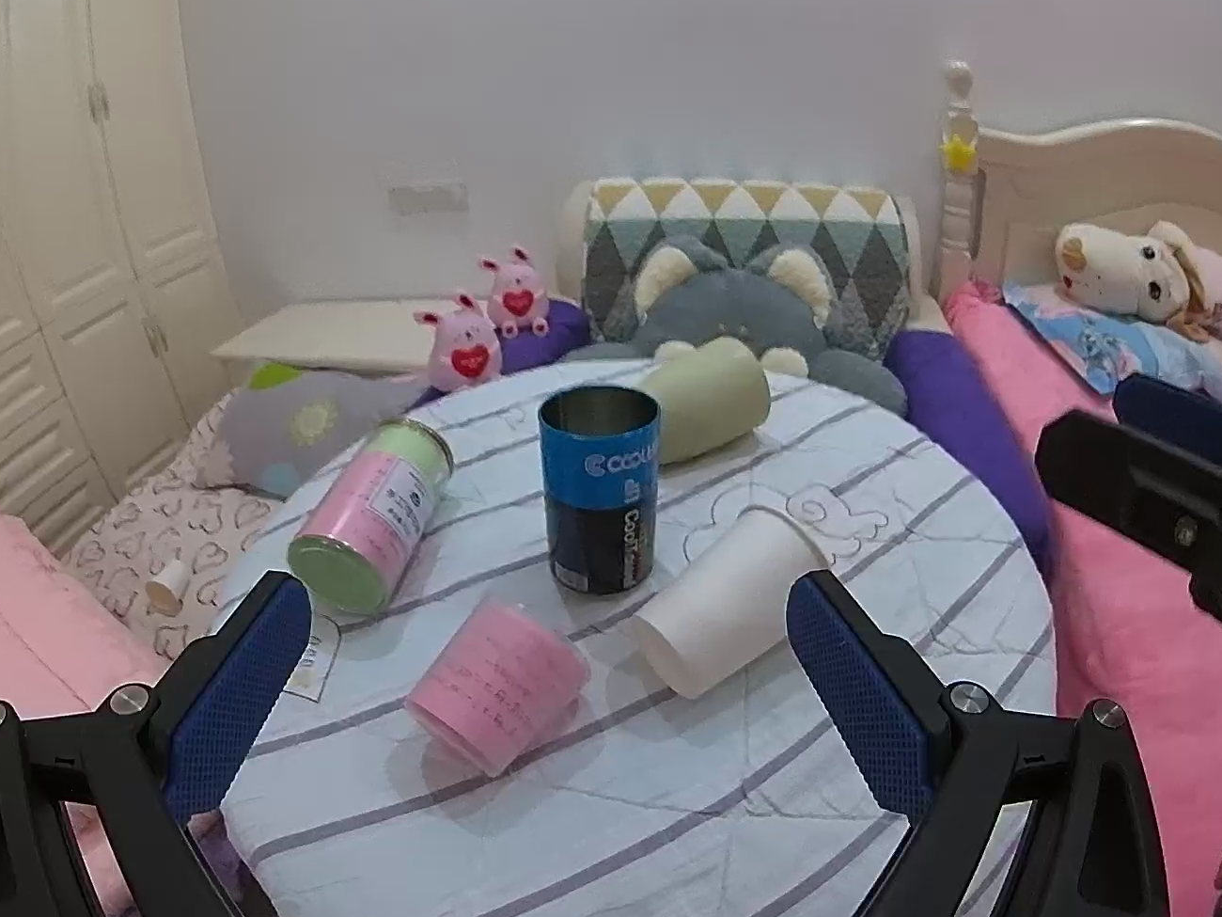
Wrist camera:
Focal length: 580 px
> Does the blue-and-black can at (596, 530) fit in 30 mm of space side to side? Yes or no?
No.
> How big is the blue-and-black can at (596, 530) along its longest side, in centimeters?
Around 12.0 cm.
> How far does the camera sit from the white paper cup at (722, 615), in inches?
Around 9.5 in.
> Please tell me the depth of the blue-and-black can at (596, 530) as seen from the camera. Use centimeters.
Around 30.6 cm.
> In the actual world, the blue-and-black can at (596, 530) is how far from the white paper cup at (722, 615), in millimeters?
Around 88 mm.
